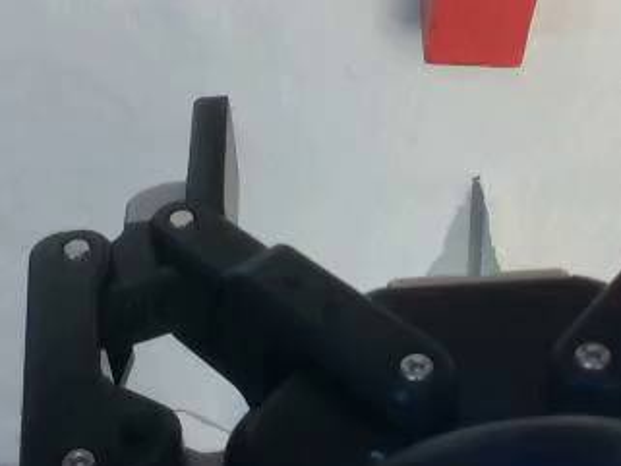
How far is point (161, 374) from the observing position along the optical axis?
84.1cm

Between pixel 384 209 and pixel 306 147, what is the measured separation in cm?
6.9

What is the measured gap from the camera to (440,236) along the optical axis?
74.2 centimetres

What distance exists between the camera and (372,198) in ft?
2.359

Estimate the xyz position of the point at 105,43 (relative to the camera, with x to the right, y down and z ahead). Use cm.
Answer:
(-11.1, -10.3, 64.1)

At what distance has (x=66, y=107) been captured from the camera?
672mm

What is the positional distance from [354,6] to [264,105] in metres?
0.083

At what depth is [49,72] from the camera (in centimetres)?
65.5

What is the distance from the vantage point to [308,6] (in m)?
0.623

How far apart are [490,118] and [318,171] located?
106 millimetres

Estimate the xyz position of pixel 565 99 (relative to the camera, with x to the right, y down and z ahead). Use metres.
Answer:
(0.143, -0.075, 0.666)

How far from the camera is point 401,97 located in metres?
0.664

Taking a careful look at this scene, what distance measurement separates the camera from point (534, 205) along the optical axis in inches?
28.44

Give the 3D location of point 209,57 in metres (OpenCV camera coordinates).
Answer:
(-0.055, -0.096, 0.646)

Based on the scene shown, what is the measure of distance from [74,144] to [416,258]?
0.228 metres

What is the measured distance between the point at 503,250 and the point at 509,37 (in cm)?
20.5

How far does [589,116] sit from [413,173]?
10.6 centimetres

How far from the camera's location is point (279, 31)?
0.635m
